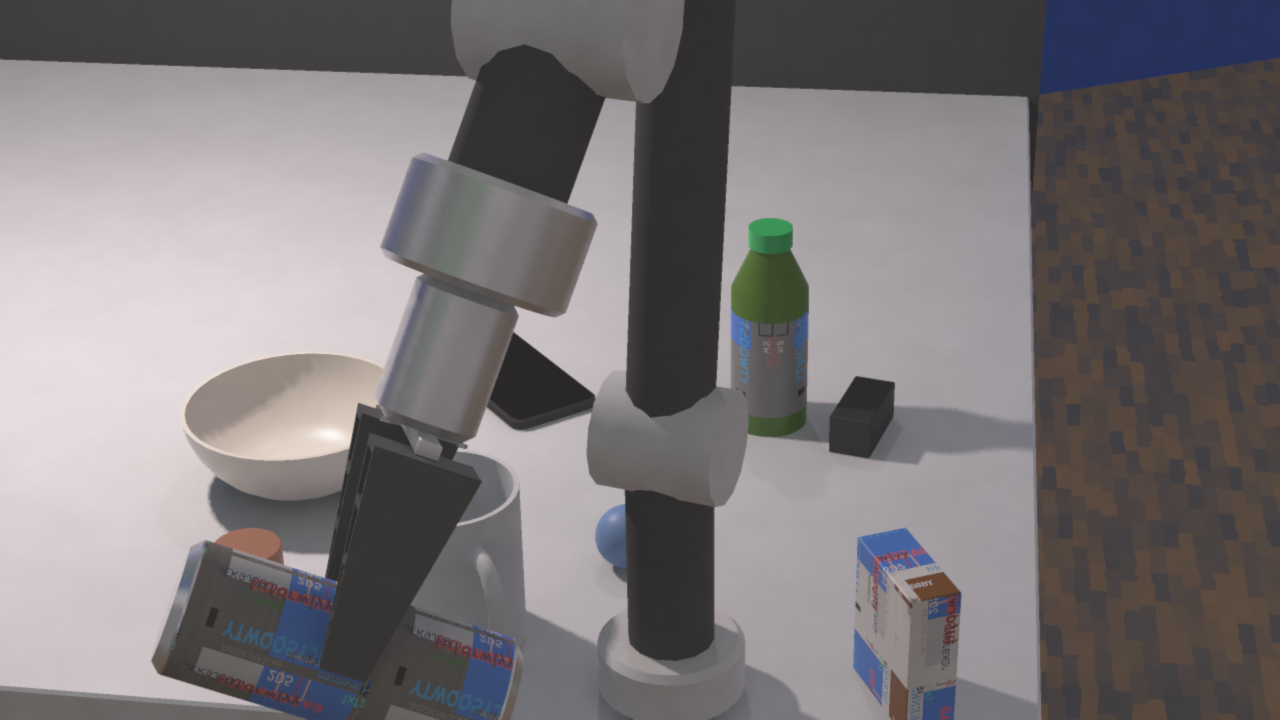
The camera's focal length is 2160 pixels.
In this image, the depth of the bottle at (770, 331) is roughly 1.5 m.
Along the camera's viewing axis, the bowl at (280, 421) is 1.5 m out.
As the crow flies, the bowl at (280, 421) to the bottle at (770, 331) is 0.3 m.
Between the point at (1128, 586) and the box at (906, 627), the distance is 1.6 m.
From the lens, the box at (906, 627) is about 1.2 m away.
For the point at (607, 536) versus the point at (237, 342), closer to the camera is the point at (607, 536).
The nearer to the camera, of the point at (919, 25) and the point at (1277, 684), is the point at (919, 25).
